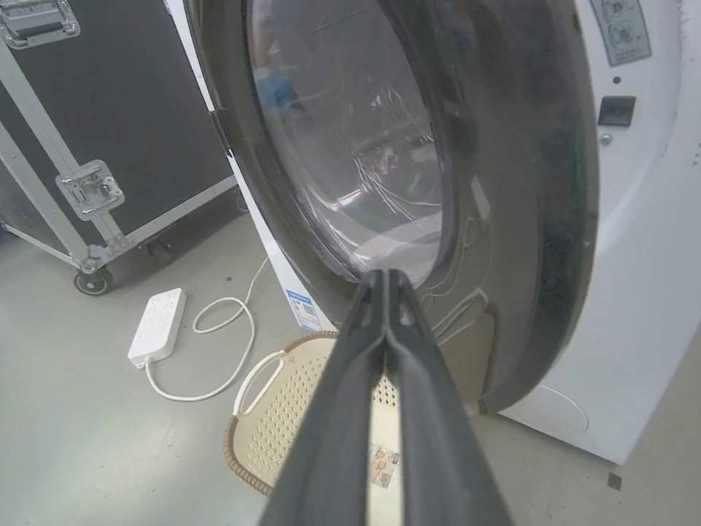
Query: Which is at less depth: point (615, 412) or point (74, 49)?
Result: point (615, 412)
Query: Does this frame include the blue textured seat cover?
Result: no
